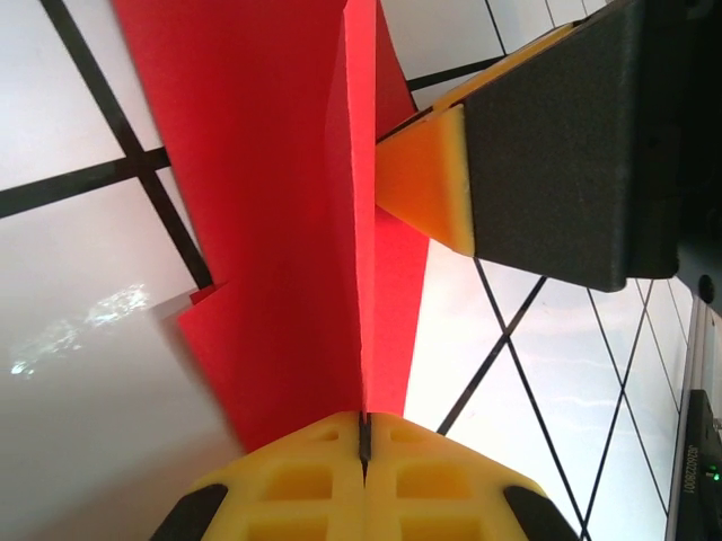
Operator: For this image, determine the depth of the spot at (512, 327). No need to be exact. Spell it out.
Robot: Eighteen centimetres
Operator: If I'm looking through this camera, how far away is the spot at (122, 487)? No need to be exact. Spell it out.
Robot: Seven centimetres
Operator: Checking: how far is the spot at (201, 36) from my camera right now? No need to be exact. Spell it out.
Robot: Ten centimetres
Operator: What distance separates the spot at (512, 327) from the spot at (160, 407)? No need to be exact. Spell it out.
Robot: Fourteen centimetres
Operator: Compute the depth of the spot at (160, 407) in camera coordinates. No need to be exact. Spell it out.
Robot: Eight centimetres
